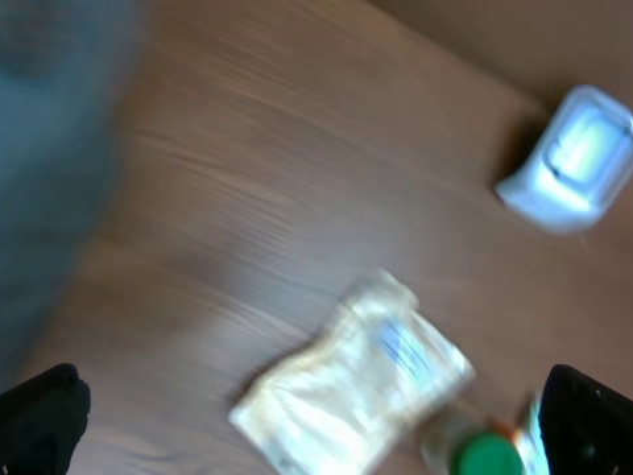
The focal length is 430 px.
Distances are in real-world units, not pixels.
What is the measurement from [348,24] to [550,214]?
31.9cm

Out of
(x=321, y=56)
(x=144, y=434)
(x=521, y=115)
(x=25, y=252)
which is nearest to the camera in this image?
(x=25, y=252)

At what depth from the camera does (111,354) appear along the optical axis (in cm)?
40.7

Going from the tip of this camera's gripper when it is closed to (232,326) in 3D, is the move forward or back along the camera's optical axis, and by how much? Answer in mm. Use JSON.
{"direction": "forward", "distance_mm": 343}

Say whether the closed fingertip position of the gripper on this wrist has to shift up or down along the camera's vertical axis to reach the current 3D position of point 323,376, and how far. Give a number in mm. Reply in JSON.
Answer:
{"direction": "down", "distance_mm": 107}

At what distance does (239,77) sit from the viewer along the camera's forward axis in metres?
0.461

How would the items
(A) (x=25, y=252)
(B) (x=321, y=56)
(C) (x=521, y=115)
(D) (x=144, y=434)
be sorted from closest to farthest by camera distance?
(A) (x=25, y=252) → (D) (x=144, y=434) → (B) (x=321, y=56) → (C) (x=521, y=115)

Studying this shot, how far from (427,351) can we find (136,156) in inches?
14.43

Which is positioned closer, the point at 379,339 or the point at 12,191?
the point at 12,191

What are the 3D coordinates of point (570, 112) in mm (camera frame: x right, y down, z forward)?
(267, -132, 464)

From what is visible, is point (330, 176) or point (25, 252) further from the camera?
point (330, 176)

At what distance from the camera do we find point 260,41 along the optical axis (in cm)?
47.1

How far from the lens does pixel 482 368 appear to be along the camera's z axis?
1.648 ft

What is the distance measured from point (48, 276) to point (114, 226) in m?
0.075

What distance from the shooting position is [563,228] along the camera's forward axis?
0.545 m

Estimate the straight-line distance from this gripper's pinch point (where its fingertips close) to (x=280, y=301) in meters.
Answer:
0.360

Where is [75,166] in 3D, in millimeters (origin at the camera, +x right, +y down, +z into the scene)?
(-224, -65, 384)

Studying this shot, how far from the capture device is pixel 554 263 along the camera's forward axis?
538 millimetres

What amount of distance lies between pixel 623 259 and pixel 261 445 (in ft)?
1.646

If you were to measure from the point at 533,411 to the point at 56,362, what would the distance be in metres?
0.433

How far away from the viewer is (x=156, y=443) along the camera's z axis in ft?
1.346

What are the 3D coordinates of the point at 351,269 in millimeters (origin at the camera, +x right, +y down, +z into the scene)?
(37, 36, 473)

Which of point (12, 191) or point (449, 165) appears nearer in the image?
point (12, 191)

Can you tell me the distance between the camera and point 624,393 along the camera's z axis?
0.548 meters

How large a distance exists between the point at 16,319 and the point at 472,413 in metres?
0.481

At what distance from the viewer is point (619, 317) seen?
1.821ft

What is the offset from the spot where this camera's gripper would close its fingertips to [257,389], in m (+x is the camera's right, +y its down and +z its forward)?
(-0.052, 0.114, 0.318)
